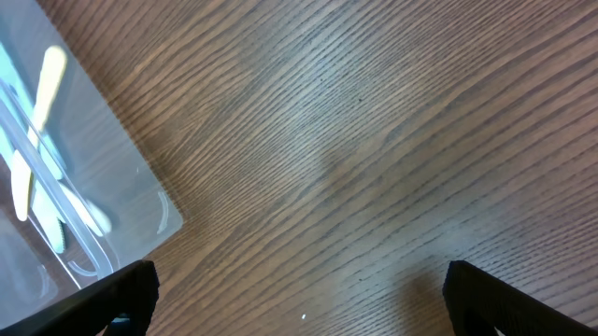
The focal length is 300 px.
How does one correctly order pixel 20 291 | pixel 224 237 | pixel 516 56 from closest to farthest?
pixel 516 56
pixel 224 237
pixel 20 291

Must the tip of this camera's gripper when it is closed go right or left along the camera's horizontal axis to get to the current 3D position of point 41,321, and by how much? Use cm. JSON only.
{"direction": "left", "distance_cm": 5.0}

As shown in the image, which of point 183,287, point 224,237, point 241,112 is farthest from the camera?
point 183,287

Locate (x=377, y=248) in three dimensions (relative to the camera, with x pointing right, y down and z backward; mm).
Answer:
(63, 64, -236)

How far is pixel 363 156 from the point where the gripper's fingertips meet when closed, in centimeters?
14.7

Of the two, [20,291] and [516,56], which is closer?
[516,56]

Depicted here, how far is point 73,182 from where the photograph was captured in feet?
0.97

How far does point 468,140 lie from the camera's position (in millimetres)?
207

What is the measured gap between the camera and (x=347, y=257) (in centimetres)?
24.3

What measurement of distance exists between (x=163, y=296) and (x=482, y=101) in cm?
32.2

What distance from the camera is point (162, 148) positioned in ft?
0.88

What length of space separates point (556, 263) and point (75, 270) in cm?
43.0

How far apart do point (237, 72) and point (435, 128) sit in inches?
6.04

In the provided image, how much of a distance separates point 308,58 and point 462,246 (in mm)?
178

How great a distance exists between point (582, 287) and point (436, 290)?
0.302ft

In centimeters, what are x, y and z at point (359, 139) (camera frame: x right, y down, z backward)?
(4.7, -2.0, -22.4)

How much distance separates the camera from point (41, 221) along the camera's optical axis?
0.31m

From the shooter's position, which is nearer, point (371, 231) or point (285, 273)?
point (371, 231)

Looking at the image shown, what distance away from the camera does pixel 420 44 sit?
0.20m

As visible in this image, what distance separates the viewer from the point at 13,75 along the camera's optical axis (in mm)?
285

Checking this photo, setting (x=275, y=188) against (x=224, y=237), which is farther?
(x=224, y=237)

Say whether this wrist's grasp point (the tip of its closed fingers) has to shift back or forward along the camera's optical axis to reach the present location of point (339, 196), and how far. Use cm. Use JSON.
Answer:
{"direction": "forward", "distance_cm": 14.1}

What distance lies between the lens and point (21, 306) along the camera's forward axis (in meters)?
0.35

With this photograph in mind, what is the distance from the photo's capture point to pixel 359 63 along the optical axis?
0.21m

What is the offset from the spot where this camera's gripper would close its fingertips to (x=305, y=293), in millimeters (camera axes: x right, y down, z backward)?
(8, 73, -163)

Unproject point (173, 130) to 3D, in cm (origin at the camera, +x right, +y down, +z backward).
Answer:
(-10.6, -3.2, -26.1)

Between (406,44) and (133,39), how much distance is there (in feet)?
0.72
